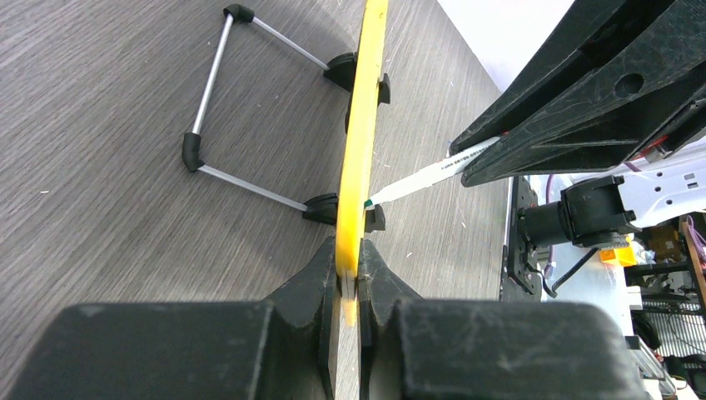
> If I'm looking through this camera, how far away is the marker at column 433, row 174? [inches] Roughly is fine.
7 in.
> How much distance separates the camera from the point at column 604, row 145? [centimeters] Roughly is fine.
18 cm.
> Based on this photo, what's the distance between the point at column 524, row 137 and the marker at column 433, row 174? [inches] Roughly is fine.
2 in.
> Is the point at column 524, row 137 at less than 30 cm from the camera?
Yep.
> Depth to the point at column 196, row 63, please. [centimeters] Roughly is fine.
26 cm.
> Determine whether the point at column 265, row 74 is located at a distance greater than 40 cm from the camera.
Nope.
